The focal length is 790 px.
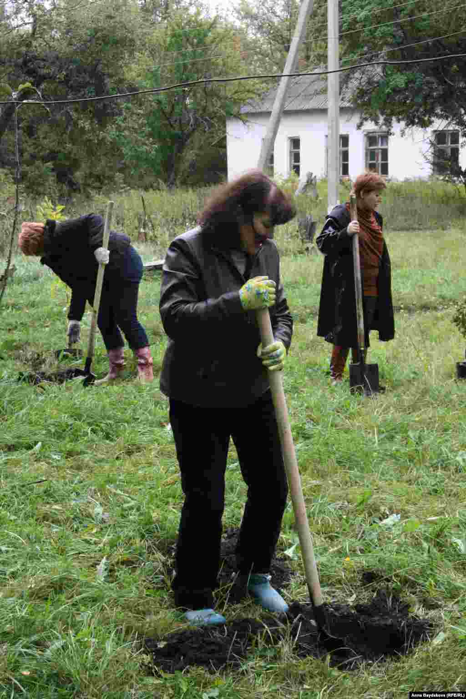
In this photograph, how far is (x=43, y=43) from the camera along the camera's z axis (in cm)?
2409

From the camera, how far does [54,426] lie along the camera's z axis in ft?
18.1

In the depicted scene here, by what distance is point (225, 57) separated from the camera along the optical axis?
32.0m

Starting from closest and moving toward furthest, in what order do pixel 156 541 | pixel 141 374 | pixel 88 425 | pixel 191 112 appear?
pixel 156 541 → pixel 88 425 → pixel 141 374 → pixel 191 112

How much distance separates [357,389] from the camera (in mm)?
6371

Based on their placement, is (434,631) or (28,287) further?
(28,287)

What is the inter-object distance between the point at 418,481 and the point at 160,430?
1.87 meters

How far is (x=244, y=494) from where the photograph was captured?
4.47 meters

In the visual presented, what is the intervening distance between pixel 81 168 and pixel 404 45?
38.3ft

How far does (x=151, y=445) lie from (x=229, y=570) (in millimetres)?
1770

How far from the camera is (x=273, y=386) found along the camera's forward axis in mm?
2893

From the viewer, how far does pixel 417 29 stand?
21312mm

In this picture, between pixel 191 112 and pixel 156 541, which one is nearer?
pixel 156 541

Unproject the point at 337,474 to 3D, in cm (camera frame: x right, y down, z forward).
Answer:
(62, 75, 474)

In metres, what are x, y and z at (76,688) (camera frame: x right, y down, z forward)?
(-0.52, 1.13, 2.65)

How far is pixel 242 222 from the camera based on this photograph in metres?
2.86

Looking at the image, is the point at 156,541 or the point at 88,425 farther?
the point at 88,425

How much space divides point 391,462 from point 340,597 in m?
1.60

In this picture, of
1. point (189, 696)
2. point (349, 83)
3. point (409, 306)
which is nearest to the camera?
point (189, 696)

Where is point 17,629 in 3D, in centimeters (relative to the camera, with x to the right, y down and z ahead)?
(-80, 104, 295)

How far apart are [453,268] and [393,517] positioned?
31.6 ft

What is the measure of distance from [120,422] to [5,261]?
9029 millimetres

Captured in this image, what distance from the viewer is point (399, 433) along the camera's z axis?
543 cm
